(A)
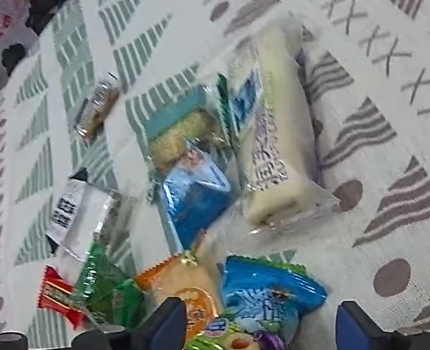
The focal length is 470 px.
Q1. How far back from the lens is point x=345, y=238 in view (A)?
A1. 0.197 meters

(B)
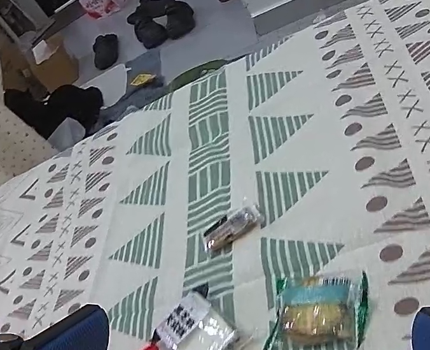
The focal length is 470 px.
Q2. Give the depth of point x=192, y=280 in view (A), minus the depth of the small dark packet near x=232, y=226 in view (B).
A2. -0.188 meters

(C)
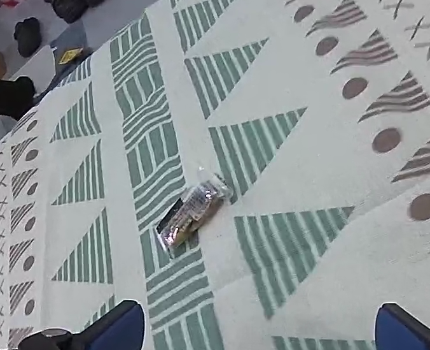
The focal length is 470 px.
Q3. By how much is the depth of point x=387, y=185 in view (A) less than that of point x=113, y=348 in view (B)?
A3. 0.210 meters

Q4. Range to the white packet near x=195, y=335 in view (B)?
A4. 0.348 meters

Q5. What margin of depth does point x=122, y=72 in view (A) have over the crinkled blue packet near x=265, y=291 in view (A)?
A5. 0.205 meters

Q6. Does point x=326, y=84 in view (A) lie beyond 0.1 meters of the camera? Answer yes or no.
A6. Yes

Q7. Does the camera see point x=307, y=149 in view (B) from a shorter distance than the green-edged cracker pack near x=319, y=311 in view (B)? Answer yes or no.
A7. No

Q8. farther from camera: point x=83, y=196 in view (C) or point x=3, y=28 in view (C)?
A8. Point x=3, y=28 in view (C)

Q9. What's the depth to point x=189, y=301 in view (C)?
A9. 0.284 meters

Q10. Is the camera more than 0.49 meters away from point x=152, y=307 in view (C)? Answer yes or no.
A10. No

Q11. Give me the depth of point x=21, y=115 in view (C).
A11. 1.440 meters

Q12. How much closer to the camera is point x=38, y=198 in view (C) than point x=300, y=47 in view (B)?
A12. 0.105 meters

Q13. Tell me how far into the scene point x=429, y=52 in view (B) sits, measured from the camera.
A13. 0.428 meters

